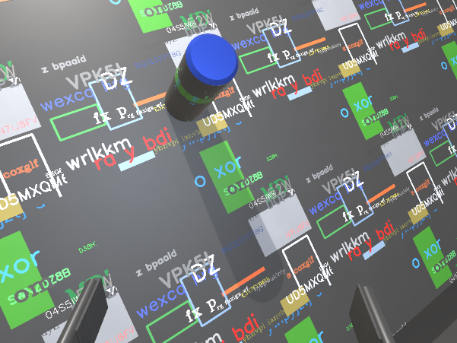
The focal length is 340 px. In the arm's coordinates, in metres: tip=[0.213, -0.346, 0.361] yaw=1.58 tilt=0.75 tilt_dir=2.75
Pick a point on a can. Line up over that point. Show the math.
Can: pixel (201, 76)
Where the gripper would land if it went straight down: (147, 246)
Offset right in the image ≈ 0.023 m
Offset up in the image ≈ 0.163 m
Image right, in the arm's axes = (cos(yaw), sin(yaw)) = (cos(1.58), sin(1.58)) = (-0.009, 1.000)
Image up, in the arm's axes = (-sin(yaw), cos(yaw)) = (-1.000, -0.009)
Move = offset right × image right + offset up × image up = 0.023 × (-0.009, 1.000) + 0.163 × (-1.000, -0.009) = (-0.163, 0.022) m
Goal = tip + move = (0.213, -0.346) + (-0.163, 0.022) = (0.050, -0.324) m
Distance to move = √((-0.163)² + 0.022²) = 0.164 m
Lined up before moving (within 0.02 m)? 0.164 ≥ 0.02, so no
